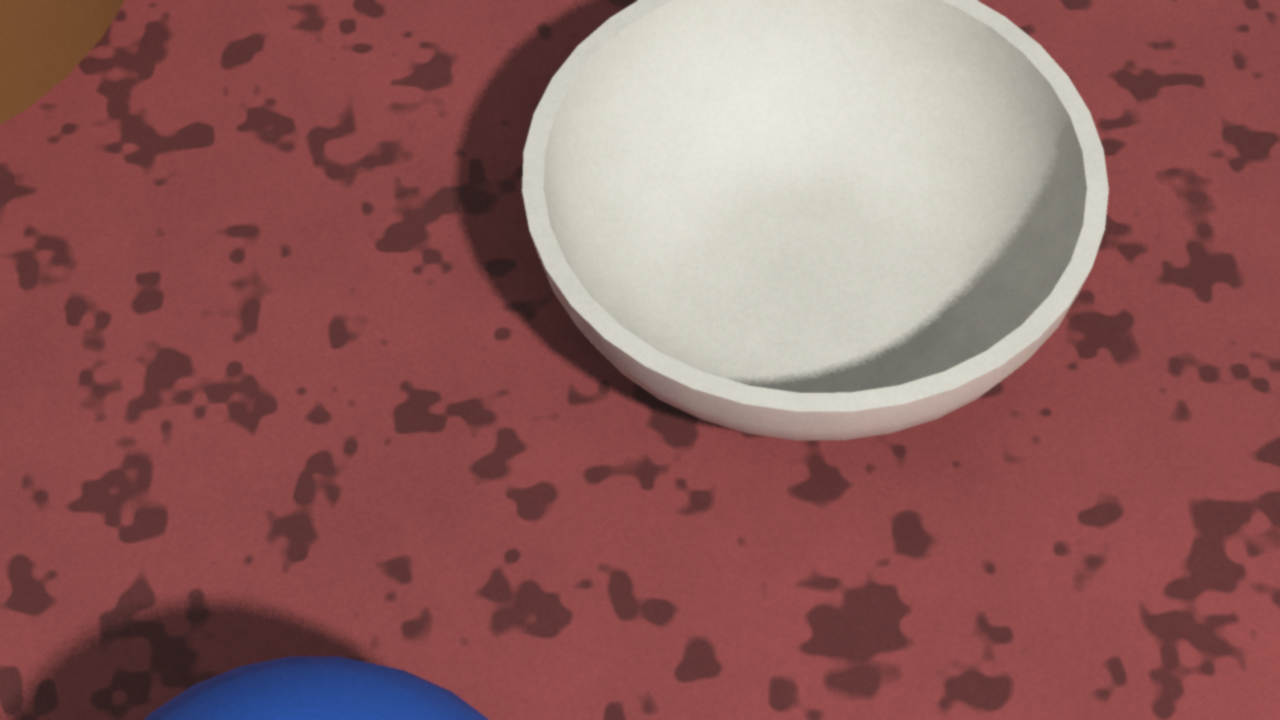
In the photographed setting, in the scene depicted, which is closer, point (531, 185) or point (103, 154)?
point (531, 185)

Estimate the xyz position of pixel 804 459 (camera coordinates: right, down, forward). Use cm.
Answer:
(2.3, 1.4, 36.6)

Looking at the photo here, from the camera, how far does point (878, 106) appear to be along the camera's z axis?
391mm

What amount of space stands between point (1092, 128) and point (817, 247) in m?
0.045

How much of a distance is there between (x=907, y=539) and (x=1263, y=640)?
5.0 centimetres

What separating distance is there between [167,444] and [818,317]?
9.6 cm

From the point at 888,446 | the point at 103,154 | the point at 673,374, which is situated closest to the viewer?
the point at 673,374

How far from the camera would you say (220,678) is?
291 millimetres

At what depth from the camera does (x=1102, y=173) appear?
359mm

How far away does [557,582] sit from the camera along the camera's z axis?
0.355 meters

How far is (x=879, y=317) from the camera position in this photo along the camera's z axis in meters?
0.375

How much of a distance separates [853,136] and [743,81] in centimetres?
1.9

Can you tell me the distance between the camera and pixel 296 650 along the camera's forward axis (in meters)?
0.349

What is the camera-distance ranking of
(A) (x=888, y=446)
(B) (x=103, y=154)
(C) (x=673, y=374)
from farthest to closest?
(B) (x=103, y=154) → (A) (x=888, y=446) → (C) (x=673, y=374)

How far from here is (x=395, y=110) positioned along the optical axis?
405mm

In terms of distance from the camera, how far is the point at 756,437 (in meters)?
0.368

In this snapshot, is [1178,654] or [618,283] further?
[618,283]

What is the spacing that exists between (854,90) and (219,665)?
129 millimetres

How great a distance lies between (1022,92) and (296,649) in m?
0.132

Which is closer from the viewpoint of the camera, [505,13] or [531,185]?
[531,185]

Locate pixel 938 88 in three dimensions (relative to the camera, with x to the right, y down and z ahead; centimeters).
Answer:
(4.5, -4.1, 38.6)

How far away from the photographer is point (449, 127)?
1.321 feet

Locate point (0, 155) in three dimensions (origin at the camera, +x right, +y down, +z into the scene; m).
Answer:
(-0.100, -0.032, 0.400)
